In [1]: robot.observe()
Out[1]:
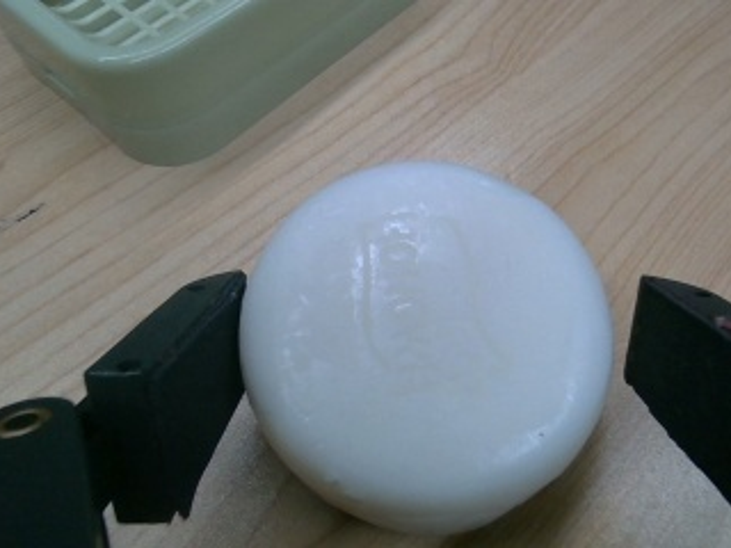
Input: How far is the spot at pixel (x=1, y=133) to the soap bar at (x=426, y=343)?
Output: About 14.6 cm
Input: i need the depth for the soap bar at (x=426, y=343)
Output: About 7.9 cm
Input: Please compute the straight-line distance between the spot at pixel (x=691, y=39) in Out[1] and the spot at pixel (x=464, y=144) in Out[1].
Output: About 9.0 cm
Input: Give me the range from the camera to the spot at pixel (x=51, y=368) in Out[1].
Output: About 11.6 cm
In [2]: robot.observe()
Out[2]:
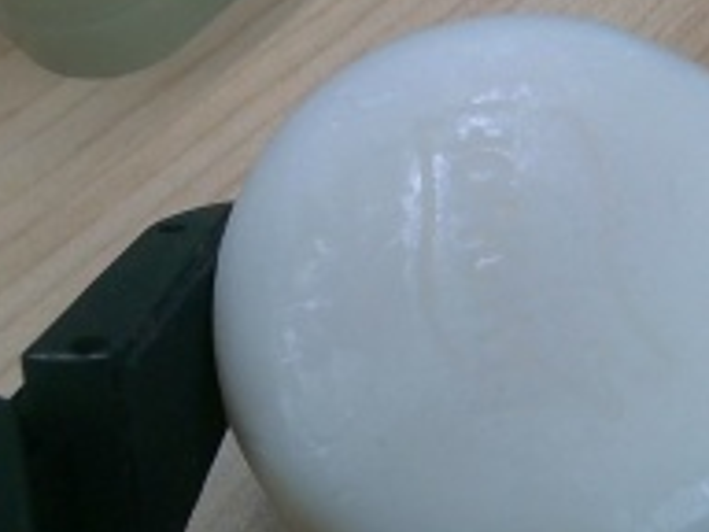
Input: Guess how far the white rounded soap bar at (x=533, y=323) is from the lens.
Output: About 7.0 cm
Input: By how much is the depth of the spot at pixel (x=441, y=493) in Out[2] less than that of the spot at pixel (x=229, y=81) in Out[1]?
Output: 6.5 cm
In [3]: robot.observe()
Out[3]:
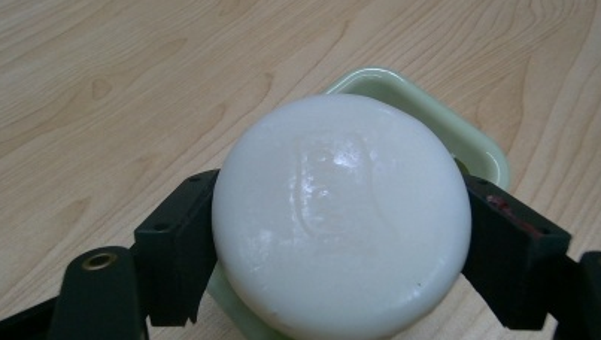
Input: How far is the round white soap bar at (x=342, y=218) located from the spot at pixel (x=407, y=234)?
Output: About 1.5 cm
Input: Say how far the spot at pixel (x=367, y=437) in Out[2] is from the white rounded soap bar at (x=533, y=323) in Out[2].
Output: About 1.8 cm
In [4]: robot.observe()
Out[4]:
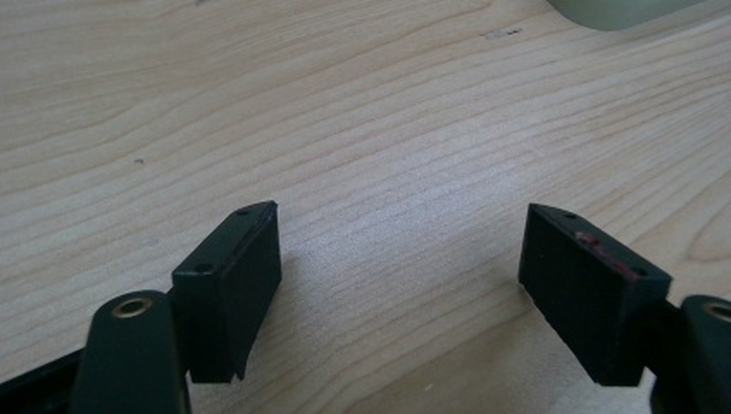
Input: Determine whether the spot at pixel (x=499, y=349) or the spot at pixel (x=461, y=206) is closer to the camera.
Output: The spot at pixel (x=499, y=349)
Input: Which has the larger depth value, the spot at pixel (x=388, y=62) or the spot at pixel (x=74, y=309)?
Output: The spot at pixel (x=388, y=62)
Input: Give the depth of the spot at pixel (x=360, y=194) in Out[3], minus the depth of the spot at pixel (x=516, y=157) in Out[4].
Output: -5.4 cm
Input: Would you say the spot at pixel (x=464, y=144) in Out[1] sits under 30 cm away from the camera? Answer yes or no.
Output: Yes
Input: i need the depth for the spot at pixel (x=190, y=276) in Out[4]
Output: About 6.1 cm
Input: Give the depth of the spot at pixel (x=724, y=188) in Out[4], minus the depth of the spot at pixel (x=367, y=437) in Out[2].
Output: 5.4 cm
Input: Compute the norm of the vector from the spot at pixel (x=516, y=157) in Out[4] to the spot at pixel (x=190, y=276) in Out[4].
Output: About 10.8 cm
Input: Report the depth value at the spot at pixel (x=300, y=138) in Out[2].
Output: About 8.1 cm
